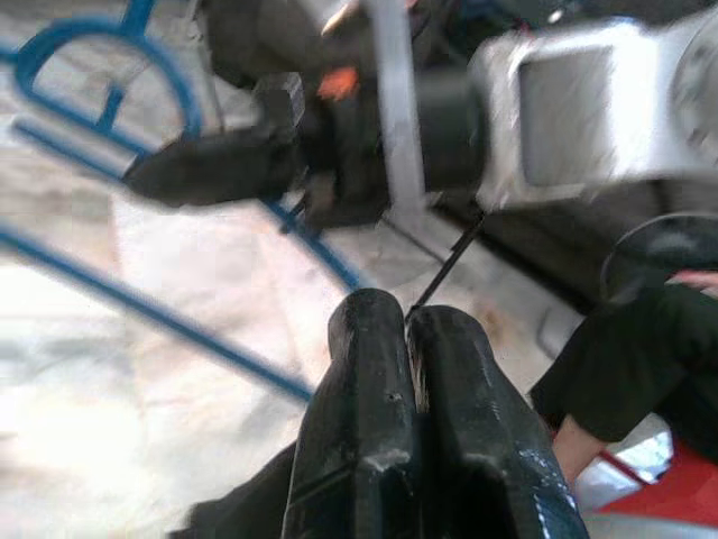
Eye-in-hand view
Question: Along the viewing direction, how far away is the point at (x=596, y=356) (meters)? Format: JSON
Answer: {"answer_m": 0.785}

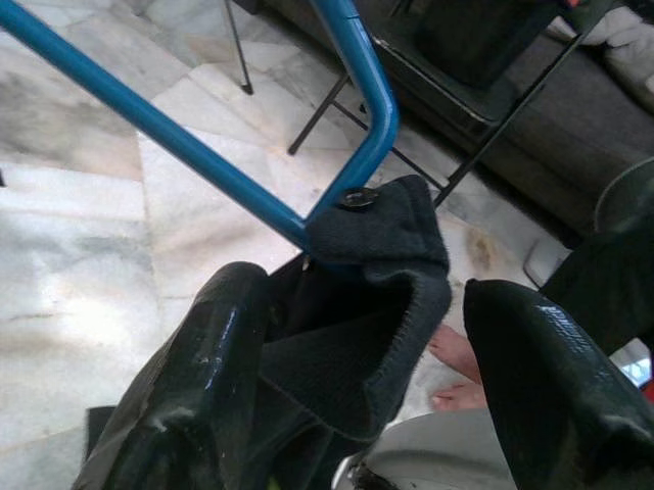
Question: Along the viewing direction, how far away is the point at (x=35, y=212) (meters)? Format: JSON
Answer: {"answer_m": 0.833}

